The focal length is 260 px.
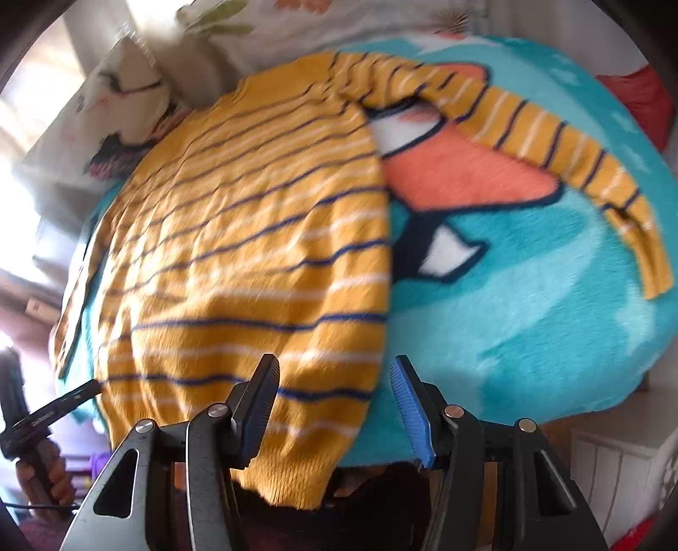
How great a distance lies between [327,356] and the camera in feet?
0.410

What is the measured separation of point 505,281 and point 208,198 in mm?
256

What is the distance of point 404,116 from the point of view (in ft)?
0.632

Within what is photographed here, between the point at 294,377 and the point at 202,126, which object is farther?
the point at 202,126

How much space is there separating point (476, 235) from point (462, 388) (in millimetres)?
91

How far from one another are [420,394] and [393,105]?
24.8 cm

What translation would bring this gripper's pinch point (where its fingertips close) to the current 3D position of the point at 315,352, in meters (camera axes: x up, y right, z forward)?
(0.006, -0.011, -0.002)

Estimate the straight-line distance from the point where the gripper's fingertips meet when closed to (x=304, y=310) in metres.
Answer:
0.036

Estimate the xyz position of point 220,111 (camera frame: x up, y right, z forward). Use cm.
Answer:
(26.3, -16.6, 28.6)

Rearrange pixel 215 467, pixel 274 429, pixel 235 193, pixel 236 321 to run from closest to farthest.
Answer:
pixel 215 467 → pixel 274 429 → pixel 236 321 → pixel 235 193

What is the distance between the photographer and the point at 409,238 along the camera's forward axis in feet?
0.511

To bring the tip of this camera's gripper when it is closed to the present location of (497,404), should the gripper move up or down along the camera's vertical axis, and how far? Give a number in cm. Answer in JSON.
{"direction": "down", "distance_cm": 2.4}

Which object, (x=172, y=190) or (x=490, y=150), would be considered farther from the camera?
(x=172, y=190)

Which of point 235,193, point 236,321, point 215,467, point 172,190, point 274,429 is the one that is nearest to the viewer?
point 215,467

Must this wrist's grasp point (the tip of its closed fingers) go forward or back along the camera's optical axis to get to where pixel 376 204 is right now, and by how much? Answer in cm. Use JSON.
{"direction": "forward", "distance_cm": 2.4}

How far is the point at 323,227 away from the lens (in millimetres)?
161

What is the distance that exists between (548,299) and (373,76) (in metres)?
0.257

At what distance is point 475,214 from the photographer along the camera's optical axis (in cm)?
14.6

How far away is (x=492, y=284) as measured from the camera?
131mm

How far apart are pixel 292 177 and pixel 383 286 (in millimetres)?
119

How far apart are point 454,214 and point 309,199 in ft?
0.326

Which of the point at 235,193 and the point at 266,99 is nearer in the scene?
the point at 235,193

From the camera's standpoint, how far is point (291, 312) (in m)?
0.146

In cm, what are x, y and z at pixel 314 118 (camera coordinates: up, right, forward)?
(16.8, -2.0, 21.3)

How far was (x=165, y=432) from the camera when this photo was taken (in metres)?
0.062

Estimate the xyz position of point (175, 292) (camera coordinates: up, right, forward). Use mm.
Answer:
(-1, -134, 190)

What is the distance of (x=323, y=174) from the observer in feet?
0.583
